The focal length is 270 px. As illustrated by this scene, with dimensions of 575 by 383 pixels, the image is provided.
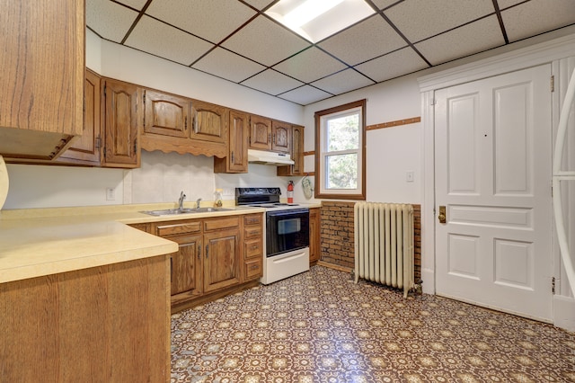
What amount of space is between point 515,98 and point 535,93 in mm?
127

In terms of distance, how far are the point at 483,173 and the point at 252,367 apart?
254cm

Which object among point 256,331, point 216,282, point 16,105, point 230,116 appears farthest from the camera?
point 230,116

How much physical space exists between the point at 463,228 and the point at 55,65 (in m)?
3.09

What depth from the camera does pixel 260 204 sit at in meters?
3.62

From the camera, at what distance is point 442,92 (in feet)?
8.94

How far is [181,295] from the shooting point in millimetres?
2367

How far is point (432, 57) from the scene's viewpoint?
8.58 ft

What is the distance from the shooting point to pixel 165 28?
7.01ft

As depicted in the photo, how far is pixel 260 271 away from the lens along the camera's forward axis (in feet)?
9.88

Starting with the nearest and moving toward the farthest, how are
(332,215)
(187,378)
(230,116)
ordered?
(187,378) → (230,116) → (332,215)

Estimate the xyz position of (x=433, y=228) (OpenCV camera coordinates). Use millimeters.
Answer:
(1529, 391, 2783)

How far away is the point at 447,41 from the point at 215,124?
2.37 m

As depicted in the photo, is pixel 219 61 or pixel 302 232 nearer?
pixel 219 61

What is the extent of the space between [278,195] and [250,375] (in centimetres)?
261

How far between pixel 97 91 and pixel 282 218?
215 cm

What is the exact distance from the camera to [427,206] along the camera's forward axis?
2.82m

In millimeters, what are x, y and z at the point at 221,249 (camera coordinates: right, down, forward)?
(-667, 585, 2684)

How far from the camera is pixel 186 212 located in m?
2.80

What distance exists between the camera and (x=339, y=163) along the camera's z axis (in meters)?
3.71

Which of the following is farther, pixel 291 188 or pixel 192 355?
pixel 291 188

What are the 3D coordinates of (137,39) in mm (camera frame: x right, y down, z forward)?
(-1289, -1312, 2289)

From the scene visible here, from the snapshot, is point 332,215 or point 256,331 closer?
point 256,331
